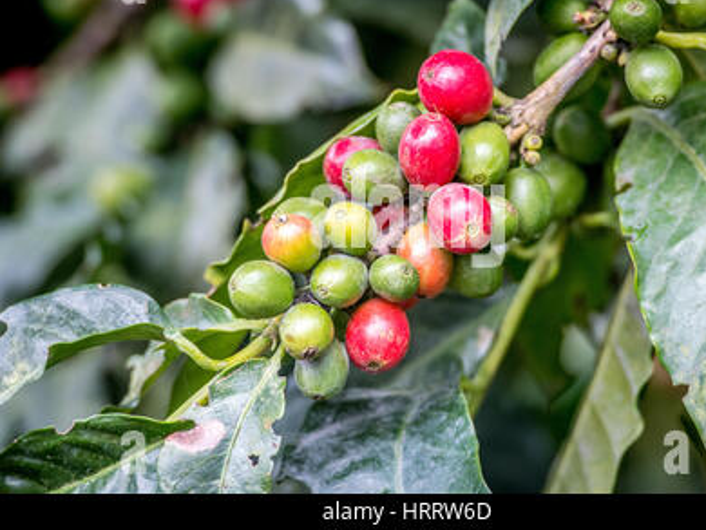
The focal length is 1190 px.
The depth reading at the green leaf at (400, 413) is 267 millimeters.
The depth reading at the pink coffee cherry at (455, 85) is 241 millimeters.
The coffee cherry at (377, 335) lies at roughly 237 millimeters from the camera.
